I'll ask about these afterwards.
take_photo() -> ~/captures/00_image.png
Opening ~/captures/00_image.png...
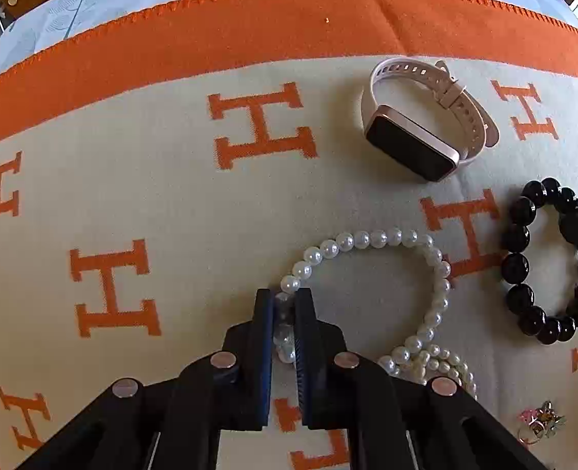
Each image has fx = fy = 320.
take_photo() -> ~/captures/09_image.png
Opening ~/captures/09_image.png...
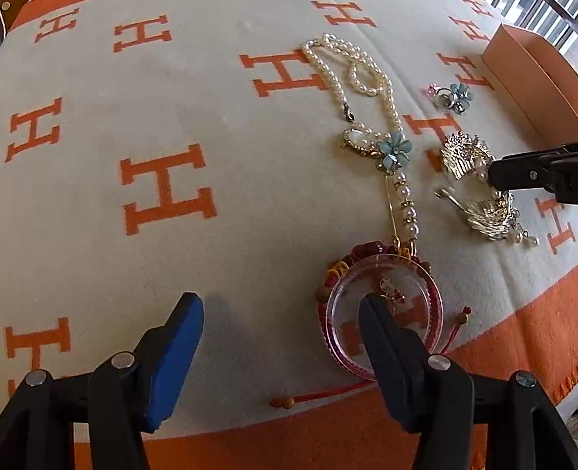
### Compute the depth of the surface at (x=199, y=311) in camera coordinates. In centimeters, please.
11.8

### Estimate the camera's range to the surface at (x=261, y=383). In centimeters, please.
12.4

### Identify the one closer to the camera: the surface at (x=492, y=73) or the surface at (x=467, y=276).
surface at (x=467, y=276)

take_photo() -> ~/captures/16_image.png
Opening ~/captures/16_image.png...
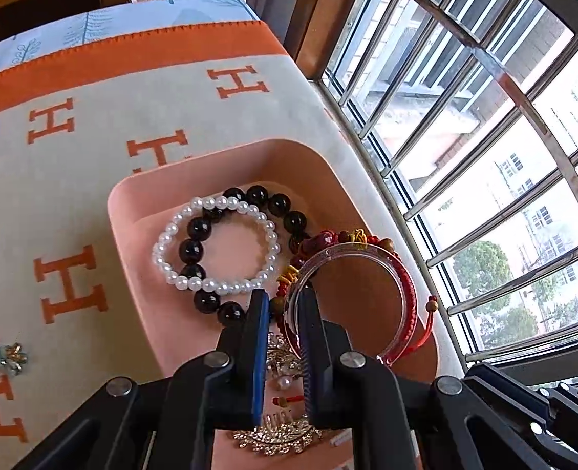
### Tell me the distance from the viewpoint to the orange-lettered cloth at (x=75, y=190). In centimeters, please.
18.3

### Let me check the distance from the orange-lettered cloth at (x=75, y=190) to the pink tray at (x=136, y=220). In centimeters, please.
6.2

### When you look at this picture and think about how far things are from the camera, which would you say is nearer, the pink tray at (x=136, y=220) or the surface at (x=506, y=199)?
pink tray at (x=136, y=220)

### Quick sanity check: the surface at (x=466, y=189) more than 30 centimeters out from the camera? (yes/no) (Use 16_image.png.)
yes

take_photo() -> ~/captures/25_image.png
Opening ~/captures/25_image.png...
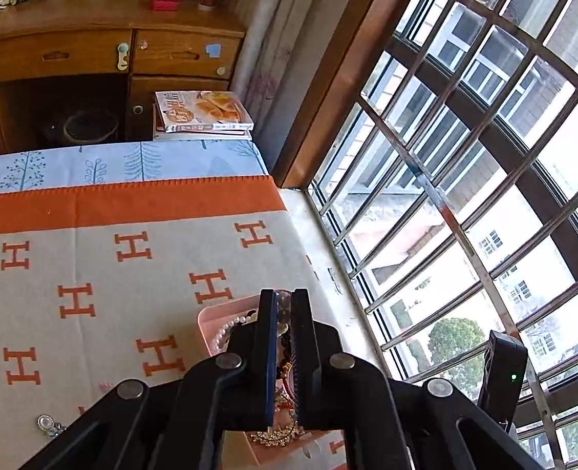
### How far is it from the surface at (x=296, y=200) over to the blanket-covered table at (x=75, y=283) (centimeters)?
82.4

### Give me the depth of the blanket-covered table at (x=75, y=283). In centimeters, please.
31.9

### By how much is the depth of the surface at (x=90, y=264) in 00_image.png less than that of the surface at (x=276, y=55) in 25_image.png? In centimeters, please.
76.2

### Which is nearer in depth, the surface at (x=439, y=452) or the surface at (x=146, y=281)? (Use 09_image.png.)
surface at (x=439, y=452)

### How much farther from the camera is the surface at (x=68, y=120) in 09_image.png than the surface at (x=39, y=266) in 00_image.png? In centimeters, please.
3.1

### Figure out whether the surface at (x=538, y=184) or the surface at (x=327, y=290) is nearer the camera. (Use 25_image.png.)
surface at (x=538, y=184)

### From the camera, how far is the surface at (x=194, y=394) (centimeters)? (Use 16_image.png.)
6.4

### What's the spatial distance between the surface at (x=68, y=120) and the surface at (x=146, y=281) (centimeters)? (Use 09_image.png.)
12.2

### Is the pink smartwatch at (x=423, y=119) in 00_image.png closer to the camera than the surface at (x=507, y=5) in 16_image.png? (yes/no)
yes

